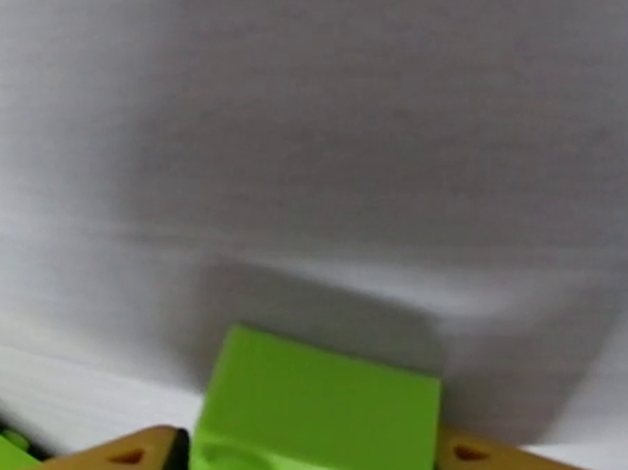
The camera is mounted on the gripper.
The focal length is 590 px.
<question>to point at the light green brick at (320, 416) how must the gripper move in left right and up down
Measure in cm. Leave out the unit. Positive means right and down. It may not be in the frame, in which case answer "unknown".</question>
<answer>[-0.1, -2.2]</answer>
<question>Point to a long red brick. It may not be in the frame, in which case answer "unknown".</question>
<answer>unknown</answer>
